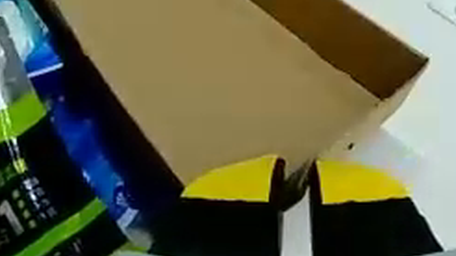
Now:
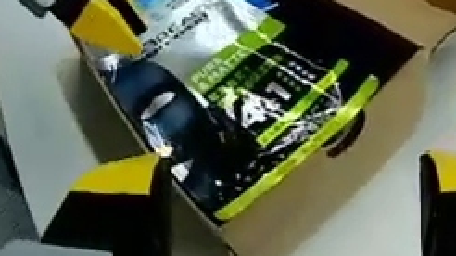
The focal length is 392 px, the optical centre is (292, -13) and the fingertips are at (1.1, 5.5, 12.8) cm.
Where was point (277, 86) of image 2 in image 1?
[9, 210]
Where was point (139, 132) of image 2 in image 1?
out of view
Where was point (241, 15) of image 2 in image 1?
[0, 80]
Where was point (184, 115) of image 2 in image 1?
out of view
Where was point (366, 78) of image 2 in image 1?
[113, 246]
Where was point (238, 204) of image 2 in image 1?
out of view
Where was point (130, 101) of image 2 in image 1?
out of view
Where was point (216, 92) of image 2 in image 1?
out of view
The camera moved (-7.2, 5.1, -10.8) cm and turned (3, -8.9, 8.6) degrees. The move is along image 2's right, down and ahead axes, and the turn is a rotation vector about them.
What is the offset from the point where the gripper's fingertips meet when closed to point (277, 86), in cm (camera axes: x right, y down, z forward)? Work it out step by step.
In image 1: (9, 210)
Lens distortion: too large to triangulate
Depth by eye ≈ 22.4 cm
Right of the camera = (x - centre x) × depth / focal length = (277 - 292) × 22.4 / 392 = -0.9 cm
Down from the camera = (y - centre y) × depth / focal length = (86 - (-13)) × 22.4 / 392 = 5.7 cm
From the fingertips = (right, down, depth) - fingertips = (-0.9, 5.7, 22.4) - (1.1, 5.5, 12.8) = (-2.0, 0.2, 9.6) cm
Between the fingers? no
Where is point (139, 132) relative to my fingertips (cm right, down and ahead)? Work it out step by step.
In image 1: out of view, so can't triangulate
Depth by eye ≈ 20.7 cm
Right of the camera ≈ -9.0 cm
Down from the camera ≈ 8.5 cm
From the fingertips = (right, down, depth) - fingertips = (-9.0, 8.5, 20.7) - (1.1, 5.5, 12.8) = (-10.1, 3.0, 7.9) cm
Between the fingers? no
